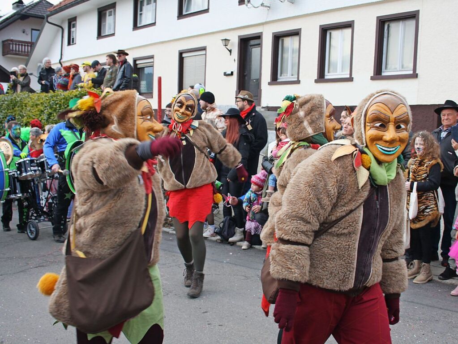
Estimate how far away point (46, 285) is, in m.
2.734
